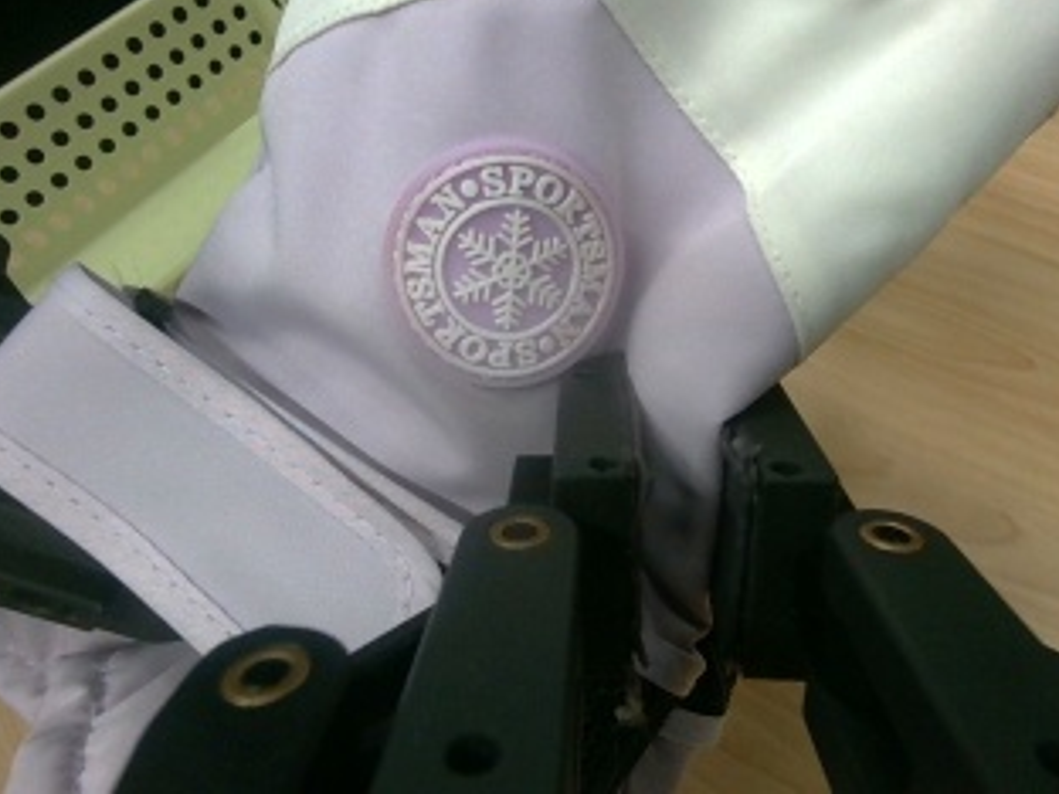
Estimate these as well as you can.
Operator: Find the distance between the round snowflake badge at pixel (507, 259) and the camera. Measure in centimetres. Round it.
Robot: About 9 centimetres from the camera.
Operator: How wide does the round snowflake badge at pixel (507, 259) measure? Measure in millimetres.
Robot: My estimate is 28 millimetres.
